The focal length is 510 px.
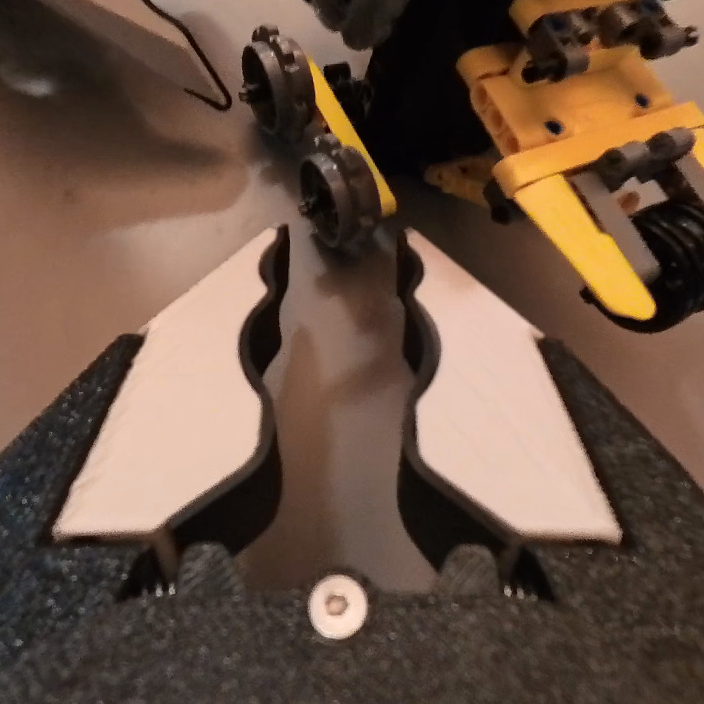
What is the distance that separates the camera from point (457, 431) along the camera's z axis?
7.9 centimetres

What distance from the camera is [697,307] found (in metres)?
0.124

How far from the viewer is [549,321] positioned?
191 mm

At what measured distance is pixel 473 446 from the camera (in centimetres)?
7.6

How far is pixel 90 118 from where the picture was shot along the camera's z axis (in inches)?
6.90

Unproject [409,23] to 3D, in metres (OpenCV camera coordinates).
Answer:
(0.015, -0.089, 0.125)

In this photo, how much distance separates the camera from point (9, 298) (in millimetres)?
155

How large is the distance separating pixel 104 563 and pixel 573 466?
6.1cm

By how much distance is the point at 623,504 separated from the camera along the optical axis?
2.75 inches

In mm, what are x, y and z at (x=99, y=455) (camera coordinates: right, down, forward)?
(-36, 14, 74)

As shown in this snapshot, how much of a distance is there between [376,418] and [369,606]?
112mm

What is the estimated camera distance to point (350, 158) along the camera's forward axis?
0.481ft

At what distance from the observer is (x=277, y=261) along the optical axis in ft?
0.394

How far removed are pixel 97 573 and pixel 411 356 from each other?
0.070 meters

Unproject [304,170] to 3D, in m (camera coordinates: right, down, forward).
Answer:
(-0.016, -0.061, 0.160)
